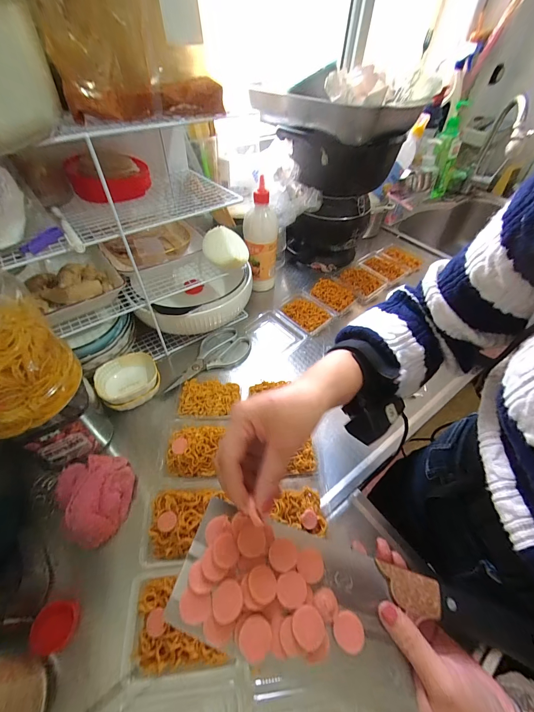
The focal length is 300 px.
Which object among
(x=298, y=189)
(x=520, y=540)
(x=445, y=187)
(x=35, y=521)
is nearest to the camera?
(x=520, y=540)

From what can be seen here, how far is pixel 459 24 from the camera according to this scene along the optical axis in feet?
2.887

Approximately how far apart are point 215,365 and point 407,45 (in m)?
1.137

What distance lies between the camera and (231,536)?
238mm

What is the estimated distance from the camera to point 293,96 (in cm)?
53.6

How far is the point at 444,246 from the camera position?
3.847 ft

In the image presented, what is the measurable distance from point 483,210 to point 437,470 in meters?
1.199

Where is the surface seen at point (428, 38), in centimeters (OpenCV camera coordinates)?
(47.7, -93.5, 87.4)

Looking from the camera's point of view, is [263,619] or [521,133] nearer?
[263,619]

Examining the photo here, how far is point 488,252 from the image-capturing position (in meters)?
0.241

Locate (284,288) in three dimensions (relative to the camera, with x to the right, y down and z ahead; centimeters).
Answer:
(4.2, -16.7, 73.5)

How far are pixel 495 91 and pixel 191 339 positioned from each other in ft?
4.441

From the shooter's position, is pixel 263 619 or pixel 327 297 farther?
pixel 327 297

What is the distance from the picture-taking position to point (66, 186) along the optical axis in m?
0.448

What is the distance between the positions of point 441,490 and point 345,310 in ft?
1.305

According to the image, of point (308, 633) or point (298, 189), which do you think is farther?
point (298, 189)

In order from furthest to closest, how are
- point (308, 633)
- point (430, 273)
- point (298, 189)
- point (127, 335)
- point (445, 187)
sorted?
point (445, 187), point (298, 189), point (127, 335), point (430, 273), point (308, 633)

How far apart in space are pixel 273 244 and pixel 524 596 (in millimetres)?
613

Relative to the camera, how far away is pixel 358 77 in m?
0.481

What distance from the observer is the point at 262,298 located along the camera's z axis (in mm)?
712

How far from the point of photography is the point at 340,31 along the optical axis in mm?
914

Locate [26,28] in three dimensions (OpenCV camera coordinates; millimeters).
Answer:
(-209, -286, 259)
